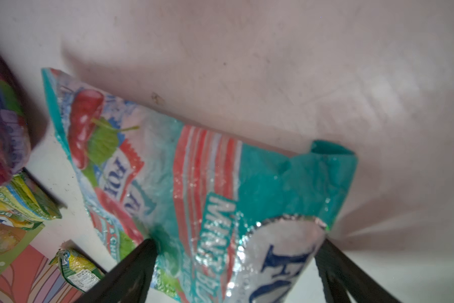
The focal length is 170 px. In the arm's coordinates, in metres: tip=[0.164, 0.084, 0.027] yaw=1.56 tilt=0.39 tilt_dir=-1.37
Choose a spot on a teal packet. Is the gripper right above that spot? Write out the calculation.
Teal packet: at (236, 207)
Going straight down, the gripper lands at: (230, 247)
Gap right in the picture ≈ 0.008 m
Gap up in the picture ≈ 0.044 m
Picture right, in the arm's axes = (cos(yaw), sin(yaw)) = (cos(1.56), sin(1.56)) = (0.011, 1.000)
Picture up, in the arm's axes = (-sin(yaw), cos(yaw)) = (-1.000, 0.011)
Move = gap right × picture right + gap up × picture up = 0.008 × (0.011, 1.000) + 0.044 × (-1.000, 0.011) = (-0.044, 0.008) m
Goal = tip + move = (0.164, 0.084) + (-0.044, 0.008) = (0.120, 0.092) m
Distance to move = √((-0.044)² + 0.008²) = 0.045 m
Lined up (within 0.02 m)? 0.045 ≥ 0.02, so no
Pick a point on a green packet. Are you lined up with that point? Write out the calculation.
Green packet: at (81, 274)
Going straight down, the gripper lands at: (230, 247)
Gap right in the picture ≈ -0.292 m
Gap up in the picture ≈ -0.249 m
Picture right, in the arm's axes = (cos(yaw), sin(yaw)) = (cos(1.56), sin(1.56)) = (0.011, 1.000)
Picture up, in the arm's axes = (-sin(yaw), cos(yaw)) = (-1.000, 0.011)
Move = gap right × picture right + gap up × picture up = -0.292 × (0.011, 1.000) + (-0.249) × (-1.000, 0.011) = (0.246, -0.295) m
Goal = tip + move = (0.164, 0.084) + (0.246, -0.295) = (0.410, -0.211) m
Distance to move = √(0.246² + (-0.295)²) = 0.384 m
Lined up (within 0.02 m)? 0.384 ≥ 0.02, so no
